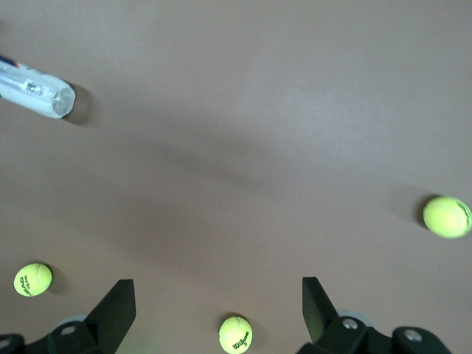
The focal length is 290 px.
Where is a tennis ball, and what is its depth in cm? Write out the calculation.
Pixel: (446, 215)
Opposite edges: (447, 197), (447, 237)
Size in the image = 237 - 197 = 40 px
Actual size ≈ 6.7 cm
Distance from the camera = focal length · actual size / size in the image = 290 · 6.7 / 40 = 48.6 cm
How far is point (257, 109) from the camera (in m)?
0.52
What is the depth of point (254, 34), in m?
0.49
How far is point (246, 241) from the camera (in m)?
0.57
